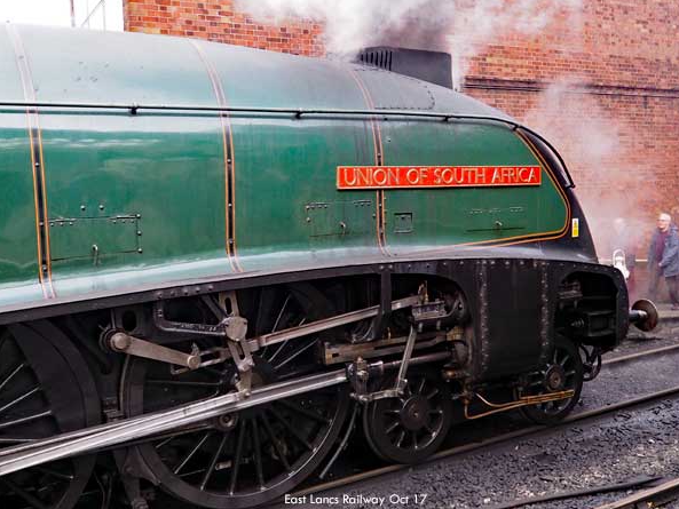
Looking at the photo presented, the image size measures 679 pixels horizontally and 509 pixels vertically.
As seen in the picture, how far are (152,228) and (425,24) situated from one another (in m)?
3.73

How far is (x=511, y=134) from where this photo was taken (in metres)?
4.75

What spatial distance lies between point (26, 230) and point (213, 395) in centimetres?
129

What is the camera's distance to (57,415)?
10.7 feet

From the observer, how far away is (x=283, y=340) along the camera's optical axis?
378 cm

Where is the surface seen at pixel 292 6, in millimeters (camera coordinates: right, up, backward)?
(-409, 2164, -6006)

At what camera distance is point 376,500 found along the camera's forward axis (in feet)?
13.3

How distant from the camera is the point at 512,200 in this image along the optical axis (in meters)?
4.76

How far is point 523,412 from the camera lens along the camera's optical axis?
5123 millimetres

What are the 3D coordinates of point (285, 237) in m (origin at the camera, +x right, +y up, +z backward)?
(-0.30, 0.10, -3.88)

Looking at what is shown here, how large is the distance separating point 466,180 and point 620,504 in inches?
84.4

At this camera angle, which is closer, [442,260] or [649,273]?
[442,260]

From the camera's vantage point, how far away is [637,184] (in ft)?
35.1

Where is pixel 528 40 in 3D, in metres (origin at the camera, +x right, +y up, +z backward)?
(2.64, 2.99, -9.64)

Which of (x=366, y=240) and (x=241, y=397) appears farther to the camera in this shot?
(x=366, y=240)

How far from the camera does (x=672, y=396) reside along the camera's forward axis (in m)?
5.99

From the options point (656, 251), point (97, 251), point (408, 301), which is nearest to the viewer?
point (97, 251)

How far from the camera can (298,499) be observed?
404cm

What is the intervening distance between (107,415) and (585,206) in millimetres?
8476

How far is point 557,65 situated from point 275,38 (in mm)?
4346

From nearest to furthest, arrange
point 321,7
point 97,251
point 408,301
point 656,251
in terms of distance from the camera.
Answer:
1. point 97,251
2. point 408,301
3. point 321,7
4. point 656,251

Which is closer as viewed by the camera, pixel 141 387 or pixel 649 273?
pixel 141 387

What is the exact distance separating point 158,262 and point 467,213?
2089 millimetres
